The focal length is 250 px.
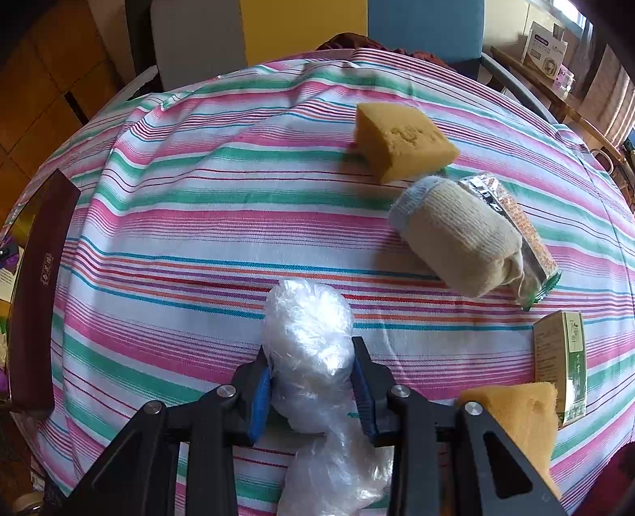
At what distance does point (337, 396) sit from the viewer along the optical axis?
0.296ft

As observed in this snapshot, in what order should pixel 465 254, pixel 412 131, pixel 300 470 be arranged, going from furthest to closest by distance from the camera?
pixel 412 131 > pixel 465 254 > pixel 300 470

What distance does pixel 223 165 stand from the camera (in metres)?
0.182

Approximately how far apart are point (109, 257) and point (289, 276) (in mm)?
155

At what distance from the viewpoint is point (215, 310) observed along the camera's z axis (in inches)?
5.17

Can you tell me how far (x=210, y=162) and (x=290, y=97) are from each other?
121 millimetres

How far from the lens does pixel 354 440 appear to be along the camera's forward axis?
0.247ft

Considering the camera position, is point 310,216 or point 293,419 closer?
point 293,419

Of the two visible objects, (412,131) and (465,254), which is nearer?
(465,254)

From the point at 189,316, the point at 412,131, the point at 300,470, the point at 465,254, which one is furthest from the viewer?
the point at 412,131

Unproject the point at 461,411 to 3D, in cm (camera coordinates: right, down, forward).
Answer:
(4.9, 5.0, 6.1)

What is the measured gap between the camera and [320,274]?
140 mm

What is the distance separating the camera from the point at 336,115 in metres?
0.213

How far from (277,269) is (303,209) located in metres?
0.045

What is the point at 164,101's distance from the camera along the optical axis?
25.9 centimetres

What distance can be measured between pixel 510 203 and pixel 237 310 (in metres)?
0.203

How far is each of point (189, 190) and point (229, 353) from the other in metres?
0.130

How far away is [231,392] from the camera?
0.071 metres

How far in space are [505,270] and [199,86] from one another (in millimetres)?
480

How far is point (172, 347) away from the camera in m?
0.121

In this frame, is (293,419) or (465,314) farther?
(465,314)

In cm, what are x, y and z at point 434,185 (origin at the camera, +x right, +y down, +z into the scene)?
(6.4, -4.0, 12.2)

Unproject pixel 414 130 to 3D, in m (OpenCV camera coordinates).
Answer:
(0.072, -0.096, 0.158)
